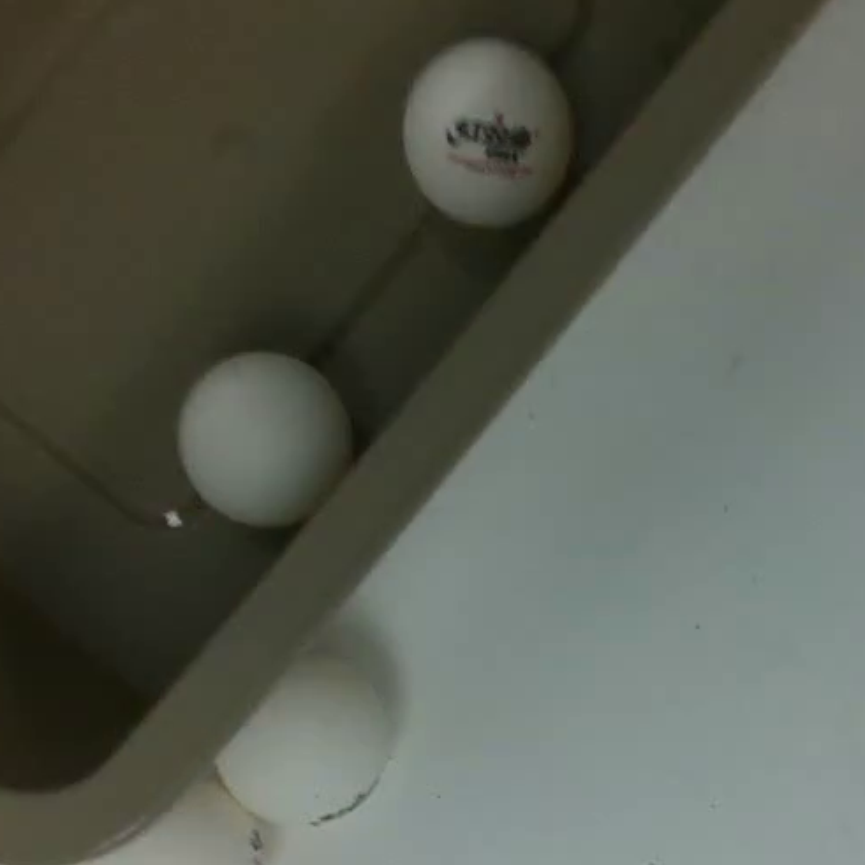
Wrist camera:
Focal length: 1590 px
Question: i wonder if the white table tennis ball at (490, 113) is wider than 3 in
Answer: nope

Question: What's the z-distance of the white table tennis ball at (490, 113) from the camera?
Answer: 0.359 m, roughly.

